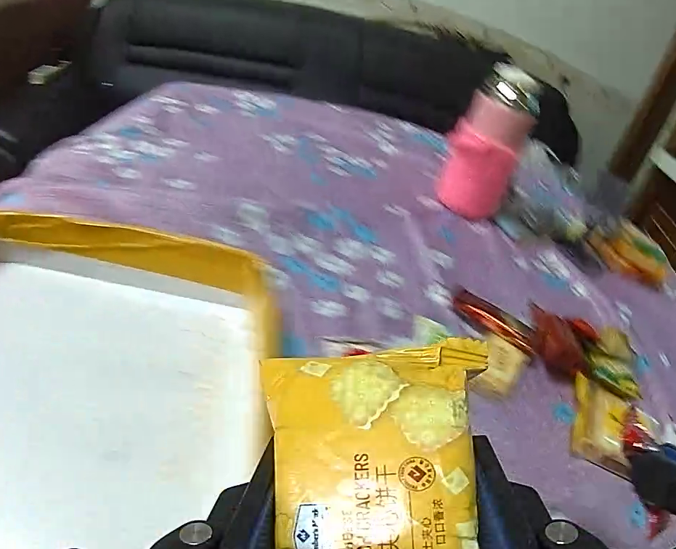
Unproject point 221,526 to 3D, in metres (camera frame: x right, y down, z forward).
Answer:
(-0.025, 0.049, 0.078)

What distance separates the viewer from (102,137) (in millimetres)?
440

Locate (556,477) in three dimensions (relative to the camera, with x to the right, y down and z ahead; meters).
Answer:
(0.149, 0.137, 0.257)

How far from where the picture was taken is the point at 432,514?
0.283ft

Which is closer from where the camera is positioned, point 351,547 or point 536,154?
point 351,547

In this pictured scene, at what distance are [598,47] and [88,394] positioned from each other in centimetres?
204.2

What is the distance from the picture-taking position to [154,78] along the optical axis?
51.06 inches

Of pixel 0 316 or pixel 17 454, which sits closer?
pixel 17 454

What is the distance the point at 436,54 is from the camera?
141.1cm

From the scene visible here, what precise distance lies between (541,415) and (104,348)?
308mm

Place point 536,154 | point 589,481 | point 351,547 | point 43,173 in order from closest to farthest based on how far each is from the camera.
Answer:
1. point 351,547
2. point 589,481
3. point 43,173
4. point 536,154

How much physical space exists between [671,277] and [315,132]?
0.60 m

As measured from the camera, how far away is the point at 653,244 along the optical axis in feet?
1.73

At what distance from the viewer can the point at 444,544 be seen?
8.2 centimetres

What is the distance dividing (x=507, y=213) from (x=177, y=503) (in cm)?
51.5

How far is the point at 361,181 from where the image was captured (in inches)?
20.63

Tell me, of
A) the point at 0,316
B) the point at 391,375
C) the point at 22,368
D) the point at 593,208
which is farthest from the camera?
the point at 593,208

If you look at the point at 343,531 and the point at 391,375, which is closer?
the point at 343,531

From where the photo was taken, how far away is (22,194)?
318mm

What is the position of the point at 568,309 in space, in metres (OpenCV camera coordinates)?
(0.240, 0.032, 0.423)

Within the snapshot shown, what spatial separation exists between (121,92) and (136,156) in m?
1.11

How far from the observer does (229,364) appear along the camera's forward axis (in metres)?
0.27

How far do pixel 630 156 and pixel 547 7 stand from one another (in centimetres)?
68.5
